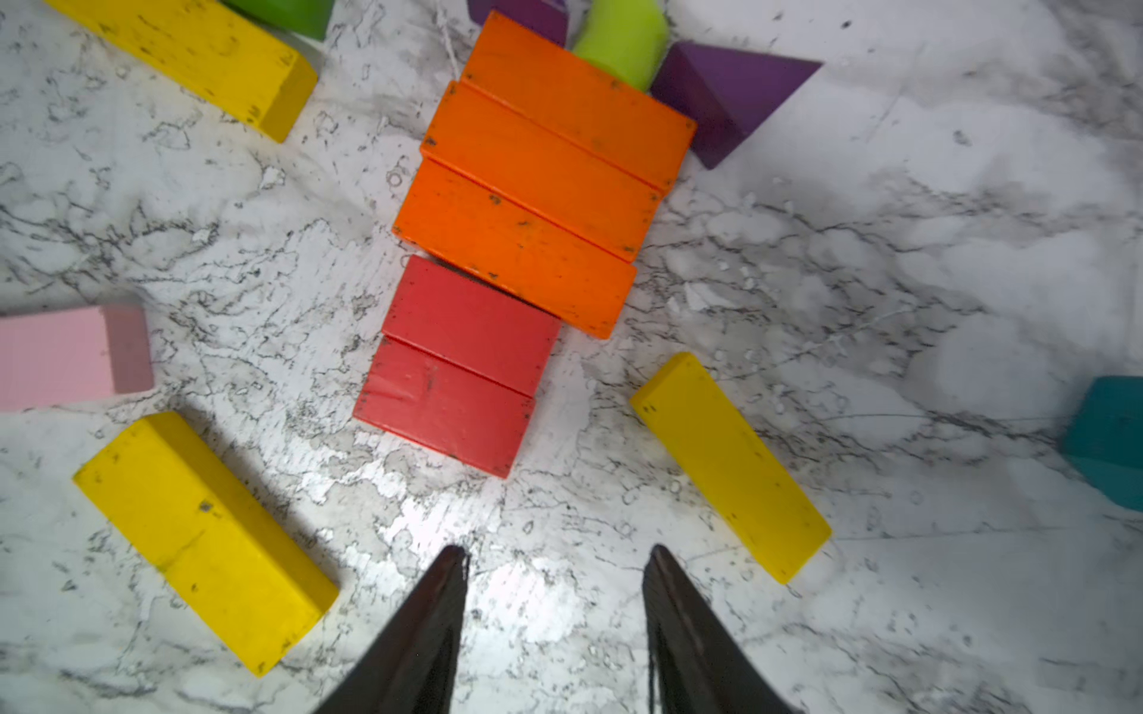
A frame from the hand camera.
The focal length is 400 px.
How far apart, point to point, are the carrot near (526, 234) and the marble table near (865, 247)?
Around 15.2 cm.
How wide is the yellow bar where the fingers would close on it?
Around 3.1 cm.
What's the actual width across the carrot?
Around 2.9 cm.
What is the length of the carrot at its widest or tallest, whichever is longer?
Around 8.8 cm.
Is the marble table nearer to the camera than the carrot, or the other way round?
The carrot.
